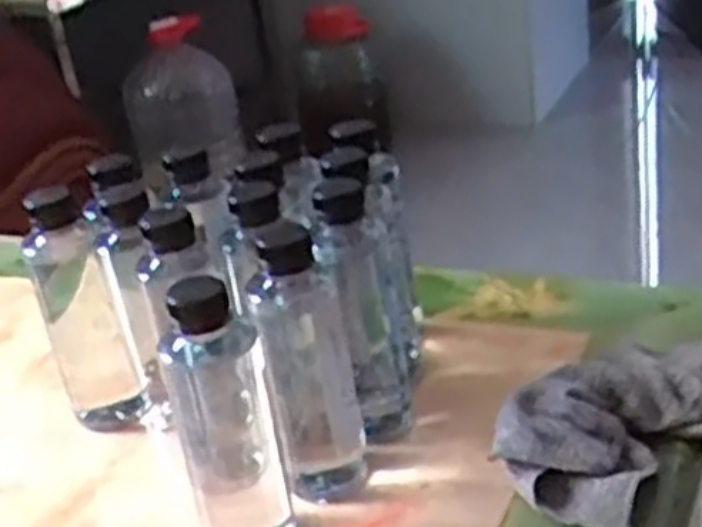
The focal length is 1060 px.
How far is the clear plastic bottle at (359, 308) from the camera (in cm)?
69.0
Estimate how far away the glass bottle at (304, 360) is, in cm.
64.2
